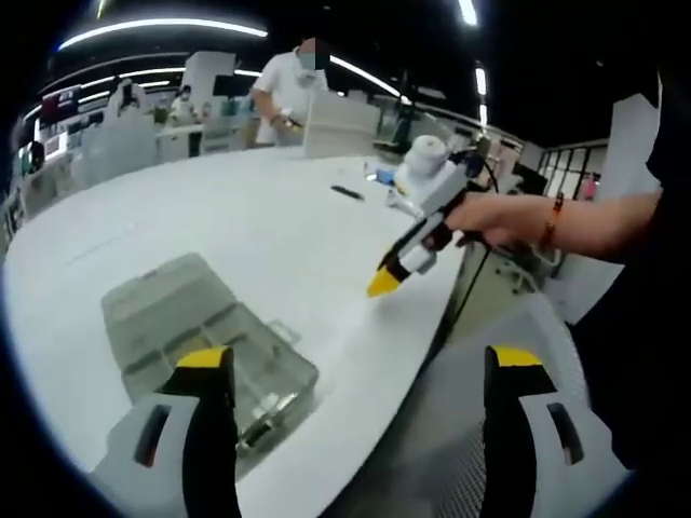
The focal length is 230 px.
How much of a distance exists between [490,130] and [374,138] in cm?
429.4

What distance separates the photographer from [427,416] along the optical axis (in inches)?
7.21

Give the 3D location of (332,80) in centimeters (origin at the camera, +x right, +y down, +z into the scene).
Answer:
(-48.2, -346.6, 369.8)

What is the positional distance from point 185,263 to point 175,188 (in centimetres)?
47.5

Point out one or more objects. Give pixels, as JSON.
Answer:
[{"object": "clear plastic box", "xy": [206, 329]}]

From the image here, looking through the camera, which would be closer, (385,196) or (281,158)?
(385,196)

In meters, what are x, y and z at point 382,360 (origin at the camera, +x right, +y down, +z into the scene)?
(0.032, 0.130, 0.251)

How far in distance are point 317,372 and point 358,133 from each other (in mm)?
1445

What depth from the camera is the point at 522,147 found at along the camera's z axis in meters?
3.812

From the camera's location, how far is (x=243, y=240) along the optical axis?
390 mm

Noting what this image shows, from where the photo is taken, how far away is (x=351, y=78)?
3803 mm

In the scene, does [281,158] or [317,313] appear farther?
[281,158]

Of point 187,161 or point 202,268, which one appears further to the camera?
point 187,161

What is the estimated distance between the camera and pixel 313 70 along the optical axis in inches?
47.40

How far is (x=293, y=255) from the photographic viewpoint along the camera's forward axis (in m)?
0.389

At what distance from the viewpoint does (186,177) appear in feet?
2.003

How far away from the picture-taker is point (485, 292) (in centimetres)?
181.9

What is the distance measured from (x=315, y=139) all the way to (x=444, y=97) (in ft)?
14.603
